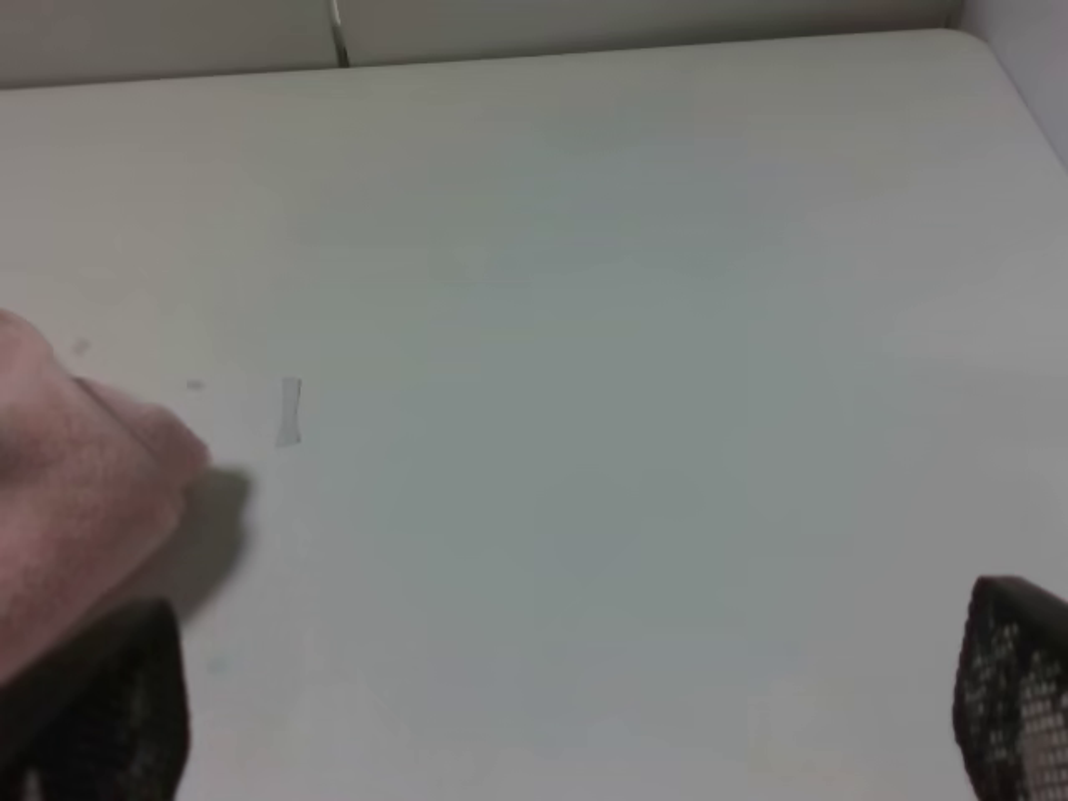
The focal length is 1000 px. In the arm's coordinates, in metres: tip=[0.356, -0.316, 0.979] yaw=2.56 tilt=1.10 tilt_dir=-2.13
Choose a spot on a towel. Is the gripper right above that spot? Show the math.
Towel: pixel (65, 483)
Where the gripper would land: below the picture
Gap right in the picture ≈ -0.169 m
Gap up in the picture ≈ 0.153 m
Picture right, in the arm's axes = (cos(yaw), sin(yaw)) = (cos(2.56), sin(2.56)) = (-0.836, 0.549)
Picture up, in the arm's axes = (-sin(yaw), cos(yaw)) = (-0.549, -0.836)
Move = gap right × picture right + gap up × picture up = -0.169 × (-0.836, 0.549) + 0.153 × (-0.549, -0.836) = (0.057, -0.221) m
New position = tip + move = (0.356, -0.316) + (0.057, -0.221) = (0.413, -0.537) m
Distance to move = √(0.057² + (-0.221)²) = 0.228 m
Lined up (within 0.02 m)? 0.228 ≥ 0.02, so no
